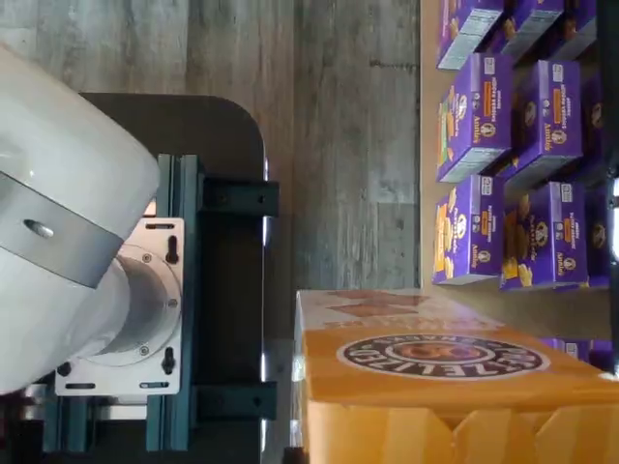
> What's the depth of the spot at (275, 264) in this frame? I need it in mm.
1052
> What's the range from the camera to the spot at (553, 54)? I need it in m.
0.954
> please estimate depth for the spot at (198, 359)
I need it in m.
0.686
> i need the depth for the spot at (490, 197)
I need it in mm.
802
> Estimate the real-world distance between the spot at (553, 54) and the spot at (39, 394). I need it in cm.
89.5
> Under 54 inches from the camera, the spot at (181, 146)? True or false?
True.
